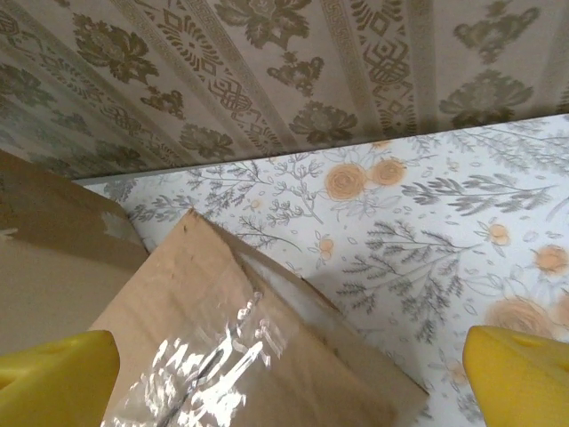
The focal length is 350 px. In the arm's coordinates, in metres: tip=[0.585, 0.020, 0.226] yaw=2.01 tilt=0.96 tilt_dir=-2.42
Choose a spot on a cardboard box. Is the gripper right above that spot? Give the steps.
Cardboard box: pixel (313, 374)
Where the gripper would land: (330, 355)
Error right in the image: about -0.007 m
Error up in the image: about -0.006 m
Image right, in the arm's axes = (cos(yaw), sin(yaw)) = (cos(2.01), sin(2.01)) = (-0.425, 0.905)
Image up, in the arm's axes = (-sin(yaw), cos(yaw)) = (-0.905, -0.425)
Move = error right * image right + error up * image up = -0.007 * (-0.425, 0.905) + (-0.006) * (-0.905, -0.425) = (0.008, -0.004) m
Target = tip + move = (0.585, 0.020) + (0.008, -0.004) = (0.593, 0.016) m
Distance to move = sqrt(0.008^2 + (-0.004)^2) = 0.009 m
Lined up (within 0.02 m)? 0.009 < 0.02, so yes
